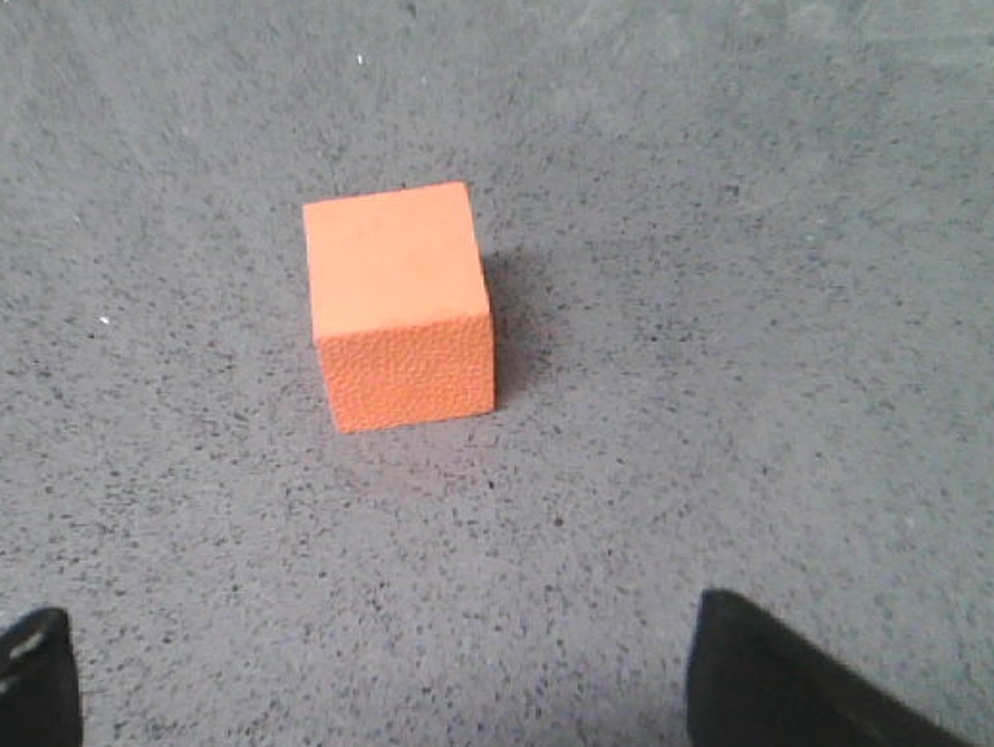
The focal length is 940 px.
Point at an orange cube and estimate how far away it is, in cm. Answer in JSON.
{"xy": [396, 271], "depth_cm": 31.6}
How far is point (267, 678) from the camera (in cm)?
30.6
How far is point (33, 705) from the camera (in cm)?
9.8
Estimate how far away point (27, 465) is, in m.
0.36
